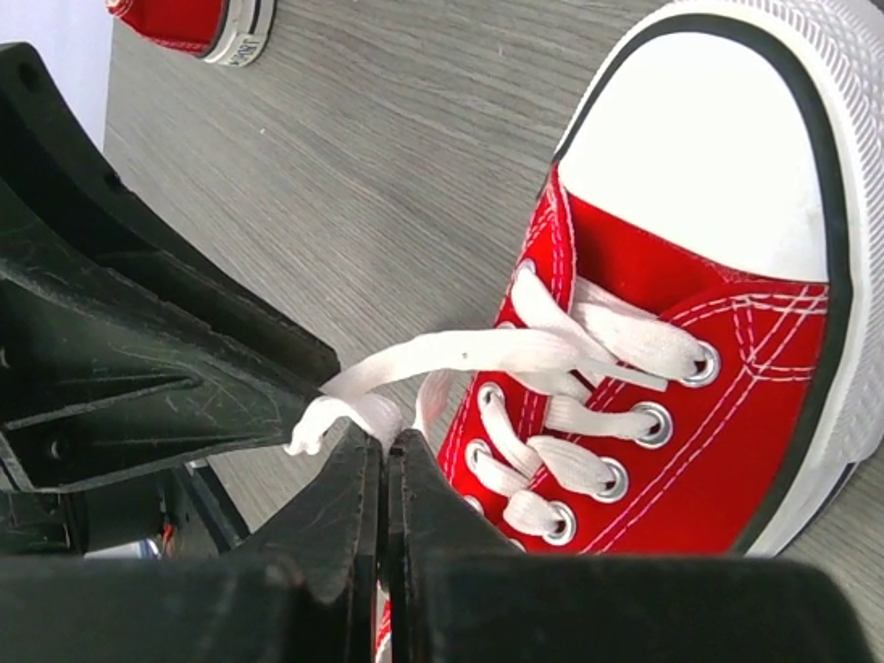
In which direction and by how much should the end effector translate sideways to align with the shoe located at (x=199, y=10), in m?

Something like 0.092 m left.

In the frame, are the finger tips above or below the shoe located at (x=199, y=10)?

The finger tips appear below the shoe located at (x=199, y=10) in the frame.

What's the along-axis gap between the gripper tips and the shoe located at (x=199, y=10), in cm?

Estimated 24.8 cm.

